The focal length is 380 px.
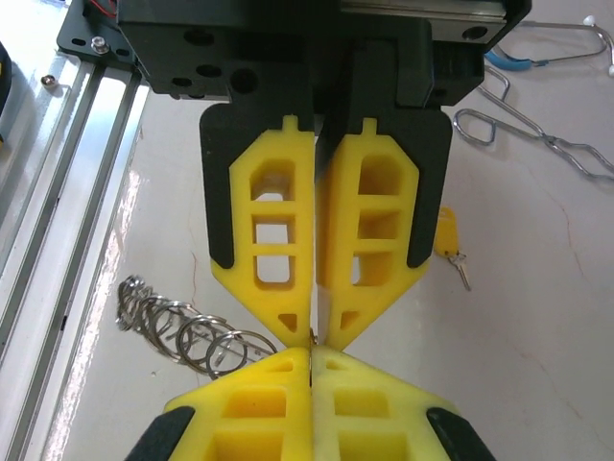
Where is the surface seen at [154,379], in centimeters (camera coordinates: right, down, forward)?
(-10.3, 10.2, 25.6)

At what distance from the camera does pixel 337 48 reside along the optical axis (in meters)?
0.09

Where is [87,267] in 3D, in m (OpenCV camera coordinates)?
(-0.156, 0.027, 0.269)

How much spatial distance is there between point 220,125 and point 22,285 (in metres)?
0.25

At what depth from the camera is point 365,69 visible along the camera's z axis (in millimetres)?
87

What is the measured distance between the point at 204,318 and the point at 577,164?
40.0 cm

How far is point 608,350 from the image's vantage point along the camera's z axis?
337 mm

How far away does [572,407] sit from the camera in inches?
12.33

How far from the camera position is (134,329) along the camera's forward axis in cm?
26.3

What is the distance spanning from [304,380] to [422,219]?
5.0cm

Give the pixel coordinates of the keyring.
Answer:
(182, 328)

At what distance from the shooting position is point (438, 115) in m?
0.09

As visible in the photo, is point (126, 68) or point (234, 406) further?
point (126, 68)

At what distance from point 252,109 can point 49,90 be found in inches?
11.79

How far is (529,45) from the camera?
436mm

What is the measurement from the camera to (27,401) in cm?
23.8

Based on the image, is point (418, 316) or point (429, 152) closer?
point (429, 152)

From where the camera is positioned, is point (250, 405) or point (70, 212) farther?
point (70, 212)

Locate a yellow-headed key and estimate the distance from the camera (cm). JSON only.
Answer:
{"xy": [446, 235], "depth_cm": 33.2}
